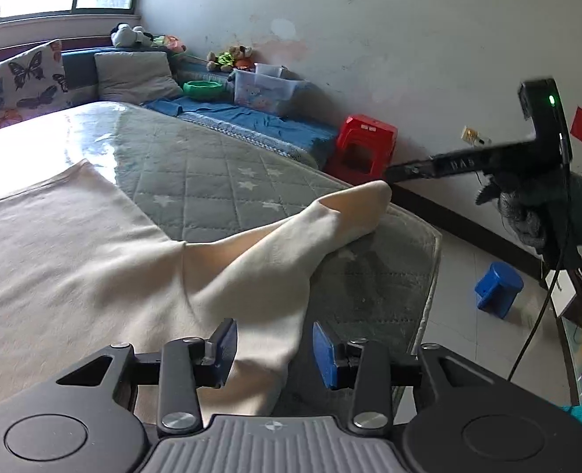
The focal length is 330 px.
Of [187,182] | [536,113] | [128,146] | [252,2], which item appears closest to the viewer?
[536,113]

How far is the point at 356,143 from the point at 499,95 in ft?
3.074

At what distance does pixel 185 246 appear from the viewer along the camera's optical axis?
0.740 ft

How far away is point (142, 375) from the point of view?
0.268 ft

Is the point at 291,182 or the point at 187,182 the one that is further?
the point at 291,182

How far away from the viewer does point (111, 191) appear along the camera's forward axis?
0.275 m

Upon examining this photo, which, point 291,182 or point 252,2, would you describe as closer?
point 291,182

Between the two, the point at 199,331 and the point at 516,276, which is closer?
the point at 199,331

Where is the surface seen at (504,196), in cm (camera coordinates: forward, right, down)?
(26.7, 20.7, -4.0)

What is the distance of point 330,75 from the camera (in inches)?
73.81

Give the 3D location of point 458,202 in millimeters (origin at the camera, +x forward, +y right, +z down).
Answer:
(1887, 1069, -218)

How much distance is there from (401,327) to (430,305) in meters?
0.051

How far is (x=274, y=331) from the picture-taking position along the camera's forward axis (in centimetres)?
17.7

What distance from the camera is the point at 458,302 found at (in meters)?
1.449

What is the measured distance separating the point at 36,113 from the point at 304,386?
1861 millimetres

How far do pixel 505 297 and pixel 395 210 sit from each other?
1371 millimetres

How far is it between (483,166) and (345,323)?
179 millimetres

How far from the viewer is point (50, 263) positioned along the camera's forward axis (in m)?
0.189

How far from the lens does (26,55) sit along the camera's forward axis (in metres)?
1.083

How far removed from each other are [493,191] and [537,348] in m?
1.598

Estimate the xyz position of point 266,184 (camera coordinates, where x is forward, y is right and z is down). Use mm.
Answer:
(379, -29, -61)

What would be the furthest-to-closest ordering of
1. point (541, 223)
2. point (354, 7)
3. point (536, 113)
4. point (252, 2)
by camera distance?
point (252, 2) → point (354, 7) → point (541, 223) → point (536, 113)

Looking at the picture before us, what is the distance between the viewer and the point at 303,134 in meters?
1.682
